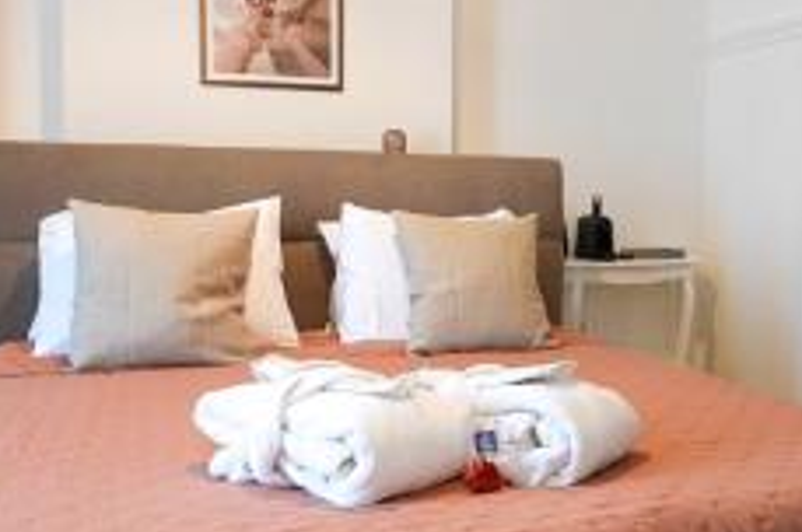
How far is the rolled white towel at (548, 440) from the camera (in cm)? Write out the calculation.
Edges: (496, 442), (642, 425)
Physical size ≈ 24.9 cm
Apparent size = √((642 - 496)² + (442 - 425)²) = 147 px
Focal length ≈ 910 px
Depth = focal length · physical size / apparent size = 910 · 24.9 / 147 = 154.1 cm
